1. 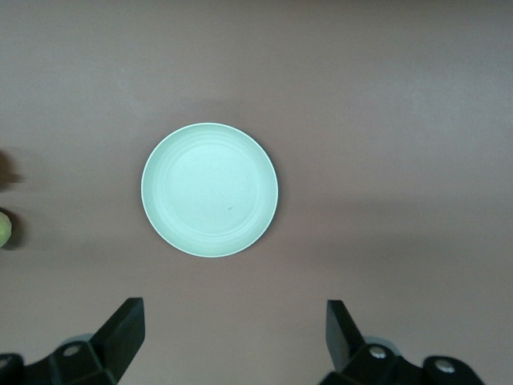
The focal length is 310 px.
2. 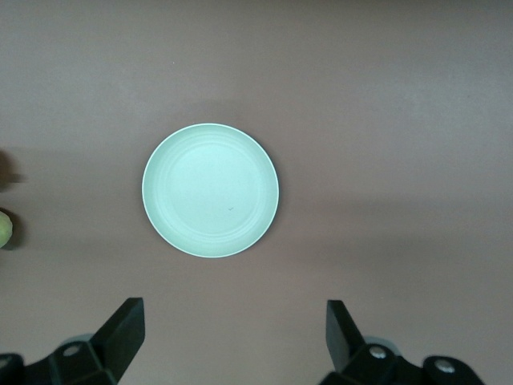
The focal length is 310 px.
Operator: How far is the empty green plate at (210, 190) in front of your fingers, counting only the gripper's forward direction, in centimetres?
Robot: approx. 37.7cm
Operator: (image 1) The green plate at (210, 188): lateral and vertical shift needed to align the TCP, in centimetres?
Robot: left by 6.8cm and up by 2.5cm
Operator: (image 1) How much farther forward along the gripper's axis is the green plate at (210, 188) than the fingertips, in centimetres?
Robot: approx. 37.6cm
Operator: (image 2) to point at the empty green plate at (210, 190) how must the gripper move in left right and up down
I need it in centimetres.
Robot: left by 6.8cm and up by 2.2cm
